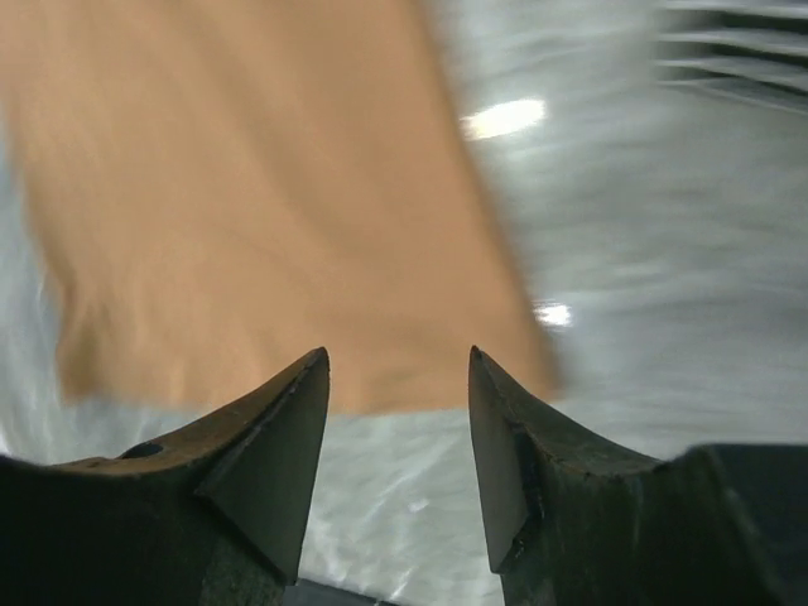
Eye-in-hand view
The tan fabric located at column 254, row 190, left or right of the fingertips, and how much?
0.083 meters to the left
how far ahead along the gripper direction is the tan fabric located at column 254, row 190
0.137 meters
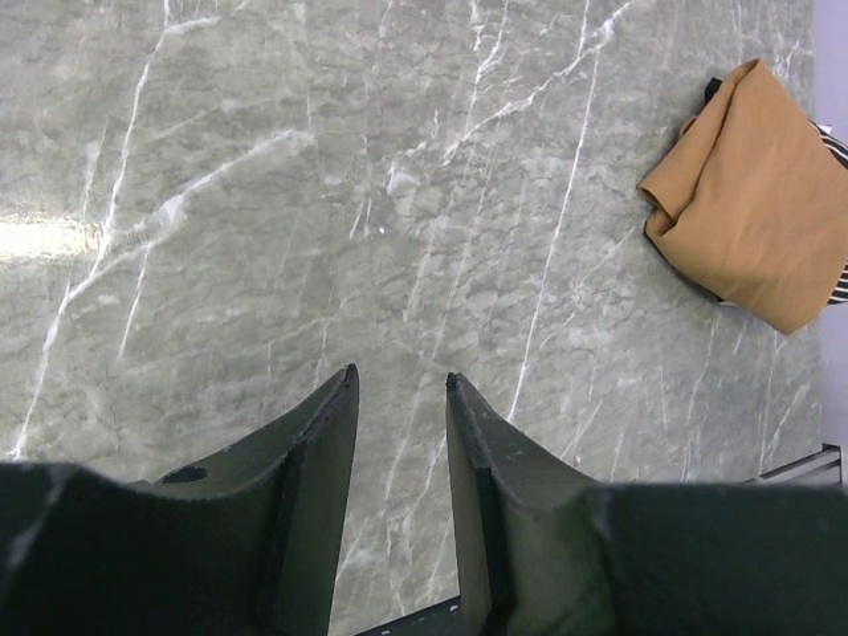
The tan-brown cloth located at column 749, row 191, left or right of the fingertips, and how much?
0.283 meters to the right
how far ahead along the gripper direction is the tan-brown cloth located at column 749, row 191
0.289 meters
